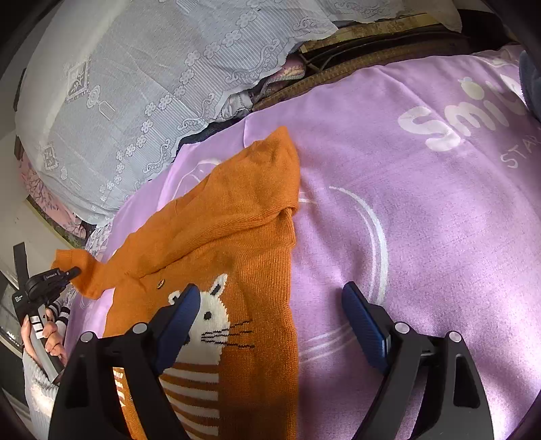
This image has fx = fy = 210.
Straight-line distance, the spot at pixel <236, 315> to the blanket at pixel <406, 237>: 117 millimeters.
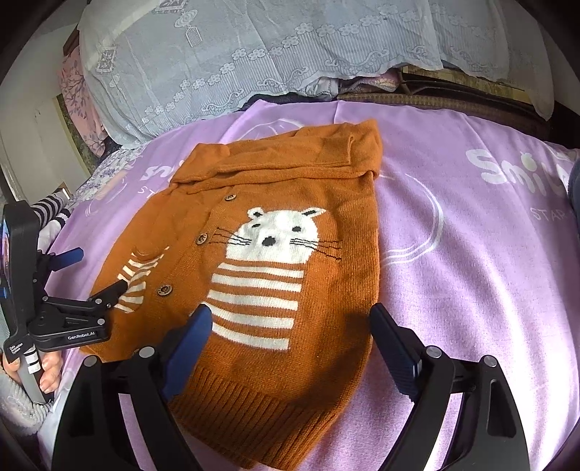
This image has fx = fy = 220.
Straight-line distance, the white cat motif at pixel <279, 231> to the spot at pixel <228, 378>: 112 millimeters.
